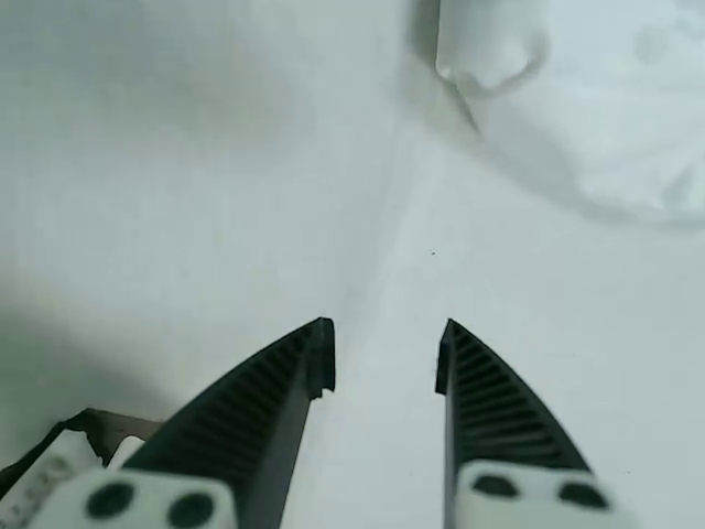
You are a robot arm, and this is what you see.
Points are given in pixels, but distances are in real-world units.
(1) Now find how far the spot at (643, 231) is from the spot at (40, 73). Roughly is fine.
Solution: 245 mm
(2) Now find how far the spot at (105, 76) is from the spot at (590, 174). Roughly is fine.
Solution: 181 mm
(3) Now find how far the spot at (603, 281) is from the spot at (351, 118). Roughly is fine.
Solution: 130 mm
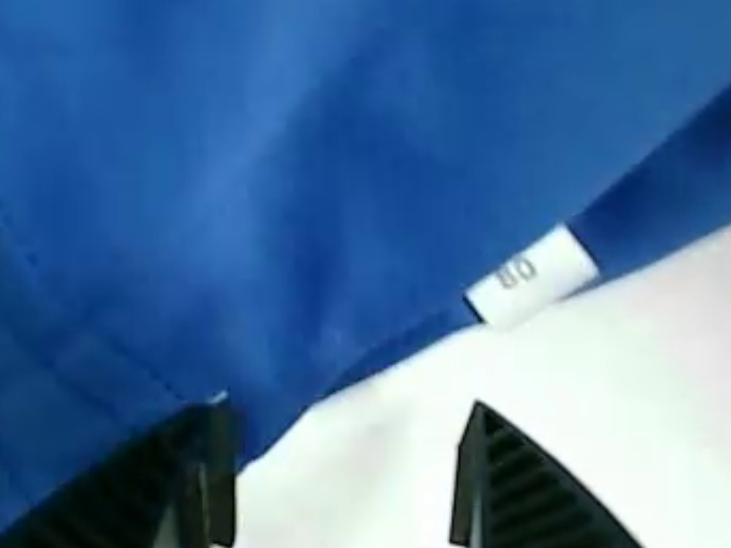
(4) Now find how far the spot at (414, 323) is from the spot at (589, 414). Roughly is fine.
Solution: 38 mm
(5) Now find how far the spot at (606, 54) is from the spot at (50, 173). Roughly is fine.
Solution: 67 mm
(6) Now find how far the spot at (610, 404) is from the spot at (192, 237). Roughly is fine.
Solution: 71 mm
